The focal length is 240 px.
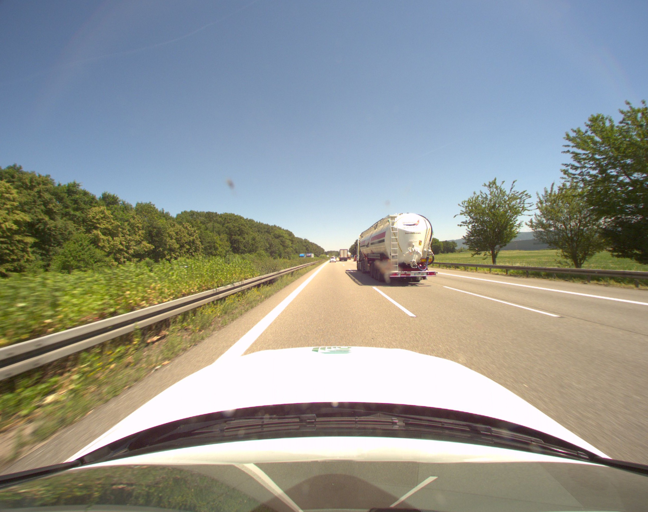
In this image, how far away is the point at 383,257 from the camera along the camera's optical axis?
13447 mm

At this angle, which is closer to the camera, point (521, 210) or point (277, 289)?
point (277, 289)

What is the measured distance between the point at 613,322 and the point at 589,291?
6128 mm

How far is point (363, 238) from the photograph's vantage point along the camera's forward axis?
2223 cm

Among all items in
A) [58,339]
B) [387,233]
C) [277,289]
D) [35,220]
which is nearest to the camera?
[58,339]

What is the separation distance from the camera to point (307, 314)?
644cm

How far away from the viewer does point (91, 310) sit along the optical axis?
11.0ft

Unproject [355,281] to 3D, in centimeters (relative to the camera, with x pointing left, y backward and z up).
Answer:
(-164, -1501, -162)

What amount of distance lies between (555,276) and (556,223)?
8558 mm

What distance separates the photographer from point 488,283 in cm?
1305

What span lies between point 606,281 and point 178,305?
19.3 m

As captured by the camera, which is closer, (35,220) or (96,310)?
(96,310)

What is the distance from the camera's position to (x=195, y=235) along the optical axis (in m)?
68.7

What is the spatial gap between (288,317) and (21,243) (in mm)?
41958

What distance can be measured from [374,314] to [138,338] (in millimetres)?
4979

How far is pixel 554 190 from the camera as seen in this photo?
20.5 meters

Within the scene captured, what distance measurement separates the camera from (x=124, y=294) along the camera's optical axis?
404 centimetres

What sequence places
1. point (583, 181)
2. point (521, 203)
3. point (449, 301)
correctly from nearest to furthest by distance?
1. point (449, 301)
2. point (583, 181)
3. point (521, 203)

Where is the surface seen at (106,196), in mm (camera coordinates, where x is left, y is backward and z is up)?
(42427, -46318, 10910)

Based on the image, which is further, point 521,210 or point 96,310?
point 521,210

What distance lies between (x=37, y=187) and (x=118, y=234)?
11.8 m

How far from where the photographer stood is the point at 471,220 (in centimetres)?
3099

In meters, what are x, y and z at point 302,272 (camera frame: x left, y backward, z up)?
(2.26, -20.97, -1.50)
